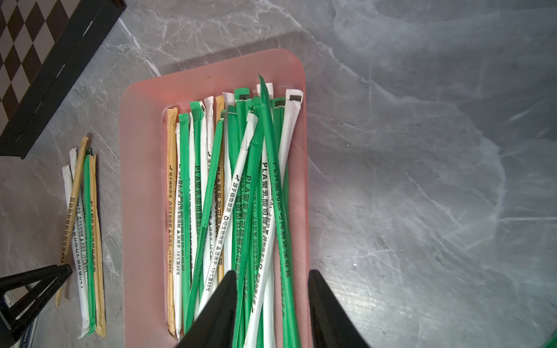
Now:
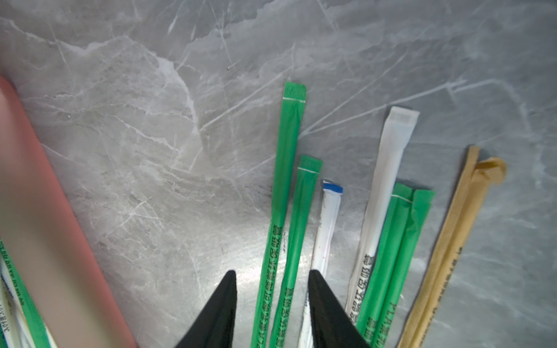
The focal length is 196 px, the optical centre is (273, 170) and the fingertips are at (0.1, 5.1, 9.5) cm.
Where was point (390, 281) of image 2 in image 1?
out of view
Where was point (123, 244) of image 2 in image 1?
[345, 273]
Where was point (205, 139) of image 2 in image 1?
[502, 231]
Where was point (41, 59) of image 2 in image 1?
[345, 90]
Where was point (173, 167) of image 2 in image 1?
[446, 237]
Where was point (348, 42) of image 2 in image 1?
out of view
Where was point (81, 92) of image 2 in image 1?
[373, 131]
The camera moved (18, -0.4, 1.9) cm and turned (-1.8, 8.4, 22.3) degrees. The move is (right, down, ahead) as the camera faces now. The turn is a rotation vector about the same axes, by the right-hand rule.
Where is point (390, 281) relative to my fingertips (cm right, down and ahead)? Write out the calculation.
In image 1: out of view, so can't triangulate
Depth by eye: about 12.0 cm
Right of the camera: about 7.2 cm
Down from the camera: about 6.4 cm
From the fingertips = (right, down, depth) - fingertips = (7.2, 6.4, 12.0) - (0.1, 5.1, 9.5) = (7.1, 1.3, 2.5) cm
Is that point where the fingertips would close? no
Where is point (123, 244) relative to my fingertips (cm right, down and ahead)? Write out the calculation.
In image 1: (345, 273)
Lens distortion: small
With the camera's turn undone = (345, 273) rotated by (1.8, -8.4, -22.3) degrees = (344, 233)
Shift in x = 344 - 123 = 221 px
Pixels from centre = 344 - 273 = 71 px
Depth = (focal length * move right - pixels from centre * move ahead) / shift = (196 * 18 - 71 * 1.9) / 221 = (3528 - 134.9) / 221 = 3393.1 / 221 = 15.4 cm
Right of the camera: about -11.8 cm
Down from the camera: about 5.4 cm
From the fingertips = (right, down, depth) - fingertips = (-11.8, 5.4, 15.4) - (0.1, 5.1, 9.5) = (-11.9, 0.3, 5.9) cm
Is that point where the fingertips would close? no
